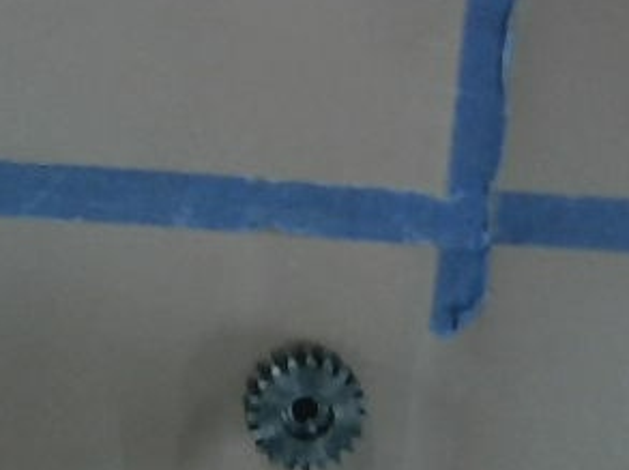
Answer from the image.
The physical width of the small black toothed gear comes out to 0.023 m.
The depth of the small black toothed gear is 0.184 m.
